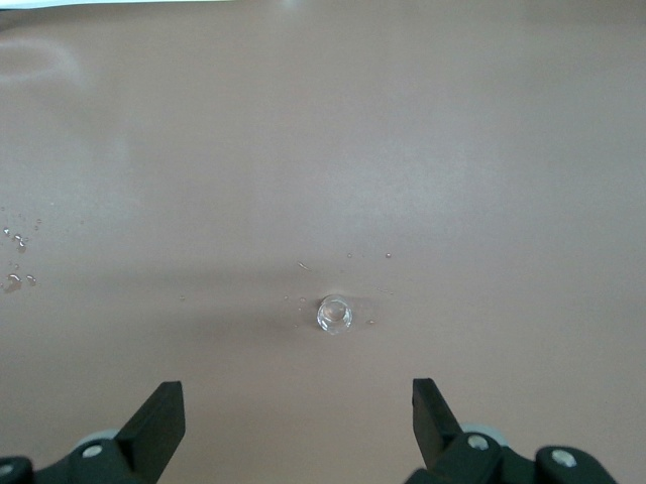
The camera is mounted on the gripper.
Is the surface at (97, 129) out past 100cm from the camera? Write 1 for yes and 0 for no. 0
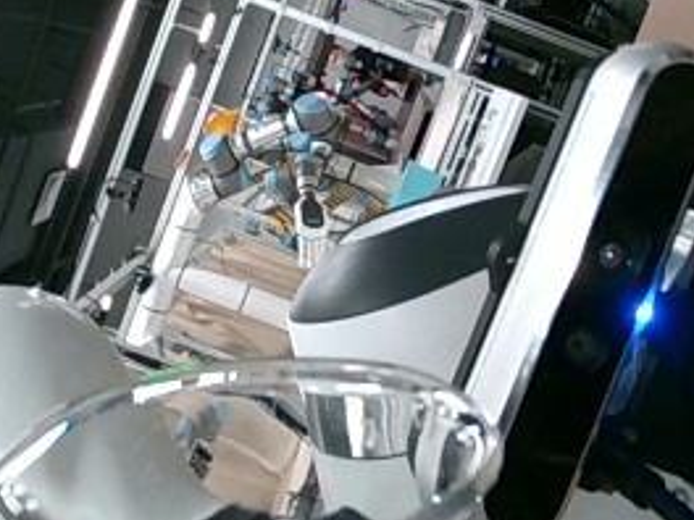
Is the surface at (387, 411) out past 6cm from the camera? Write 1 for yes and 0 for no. 1
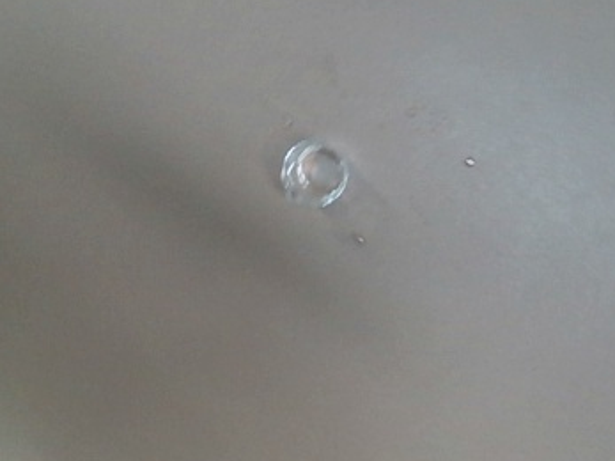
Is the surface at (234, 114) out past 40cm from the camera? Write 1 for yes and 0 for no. 1
